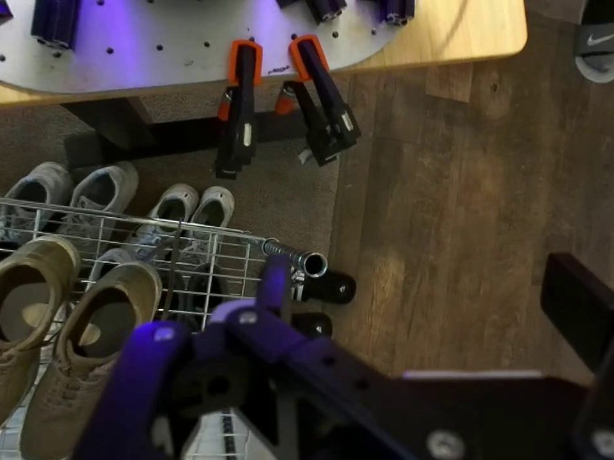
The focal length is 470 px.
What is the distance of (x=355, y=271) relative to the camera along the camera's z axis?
4.065 ft

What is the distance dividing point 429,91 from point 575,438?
51.80 inches

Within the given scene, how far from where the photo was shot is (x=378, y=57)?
451 millimetres

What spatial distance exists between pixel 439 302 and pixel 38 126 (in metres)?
1.06

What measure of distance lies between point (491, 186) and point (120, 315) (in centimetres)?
108.6

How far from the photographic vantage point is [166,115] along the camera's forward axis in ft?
3.52

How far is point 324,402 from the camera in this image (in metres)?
0.08

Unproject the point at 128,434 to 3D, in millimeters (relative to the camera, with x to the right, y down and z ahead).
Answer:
(-30, 35, 82)

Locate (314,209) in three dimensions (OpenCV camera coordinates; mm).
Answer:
(20, -52, 1215)

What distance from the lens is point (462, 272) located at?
130.4cm

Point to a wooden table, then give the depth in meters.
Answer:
(464,38), 0.469 meters

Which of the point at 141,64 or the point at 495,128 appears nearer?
the point at 141,64

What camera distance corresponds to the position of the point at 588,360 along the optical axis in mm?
129

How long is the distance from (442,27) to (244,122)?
230 millimetres

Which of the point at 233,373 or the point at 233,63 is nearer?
the point at 233,373

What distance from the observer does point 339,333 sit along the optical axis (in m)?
1.23

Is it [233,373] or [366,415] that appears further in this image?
[233,373]

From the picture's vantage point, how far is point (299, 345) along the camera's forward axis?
98 mm
